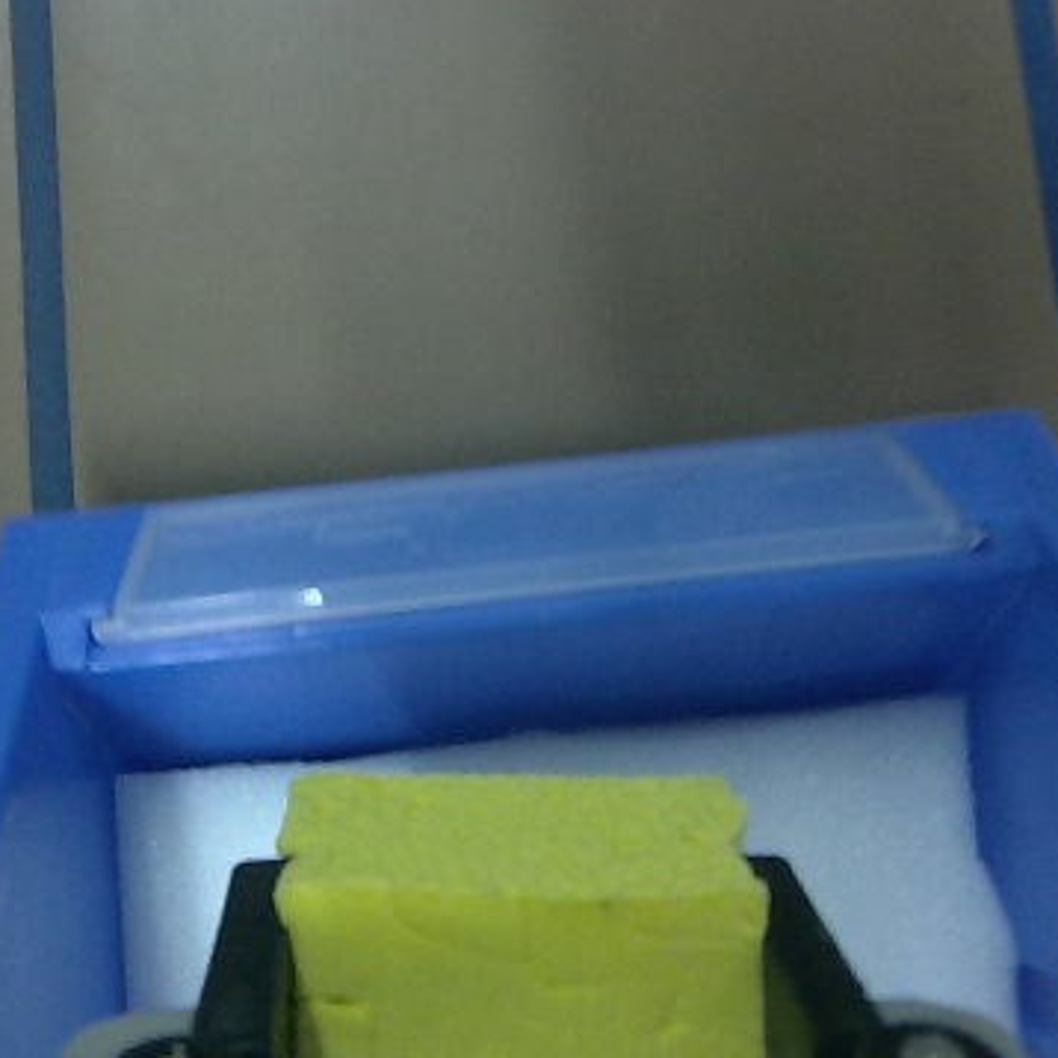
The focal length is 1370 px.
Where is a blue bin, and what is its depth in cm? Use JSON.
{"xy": [896, 560], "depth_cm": 23.7}
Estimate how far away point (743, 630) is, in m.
0.25
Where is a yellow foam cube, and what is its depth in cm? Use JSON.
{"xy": [527, 953], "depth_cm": 13.3}
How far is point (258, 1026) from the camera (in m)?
0.12
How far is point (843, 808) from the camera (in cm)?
26.1
